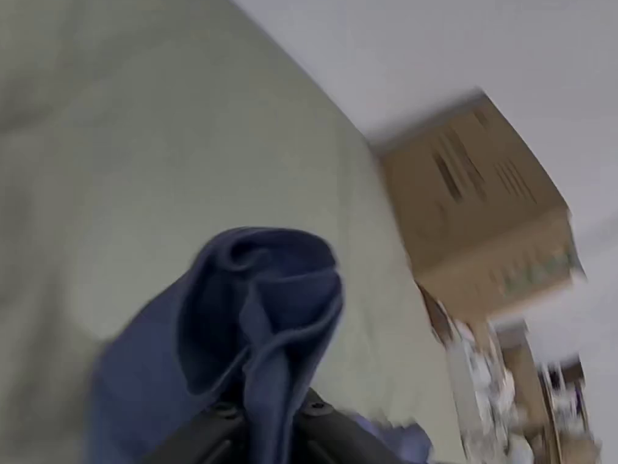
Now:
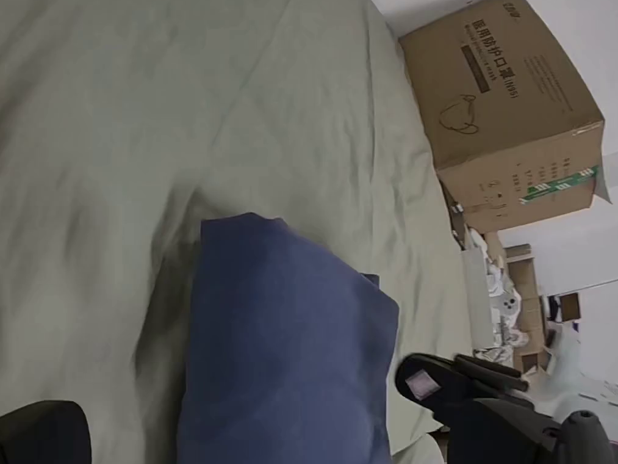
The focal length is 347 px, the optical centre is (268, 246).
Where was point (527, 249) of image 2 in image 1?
[521, 325]
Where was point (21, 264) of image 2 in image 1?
[72, 406]
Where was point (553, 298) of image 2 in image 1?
[552, 366]
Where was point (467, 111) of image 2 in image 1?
[440, 217]
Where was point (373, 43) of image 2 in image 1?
[350, 165]
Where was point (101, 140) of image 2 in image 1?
[119, 319]
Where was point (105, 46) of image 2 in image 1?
[116, 242]
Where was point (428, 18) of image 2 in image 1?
[403, 128]
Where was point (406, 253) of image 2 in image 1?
[375, 367]
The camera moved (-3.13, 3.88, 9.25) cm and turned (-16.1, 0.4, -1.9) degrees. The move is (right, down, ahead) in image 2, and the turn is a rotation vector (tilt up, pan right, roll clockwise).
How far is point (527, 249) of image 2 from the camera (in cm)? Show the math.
In image 1: (521, 325)
Lens distortion: too large to triangulate
Depth: about 238.2 cm
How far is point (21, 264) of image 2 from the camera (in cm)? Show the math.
In image 1: (72, 406)
Lens distortion: too large to triangulate
Depth: about 12.7 cm
